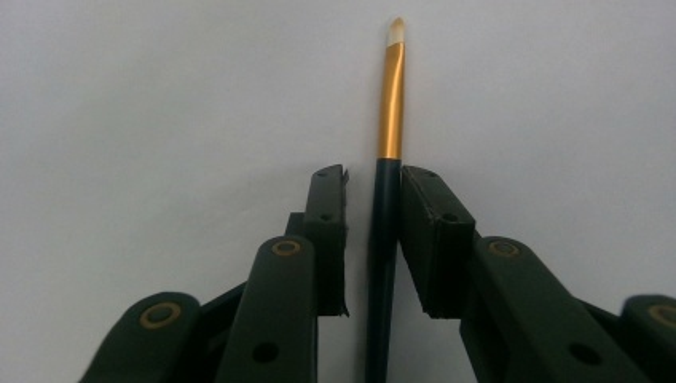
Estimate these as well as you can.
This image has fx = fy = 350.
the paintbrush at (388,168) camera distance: 9.7 centimeters
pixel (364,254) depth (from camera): 11.1 centimeters
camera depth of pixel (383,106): 10.8 centimeters
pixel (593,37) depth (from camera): 10.9 centimeters
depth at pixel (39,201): 11.5 centimeters
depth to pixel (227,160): 11.3 centimeters
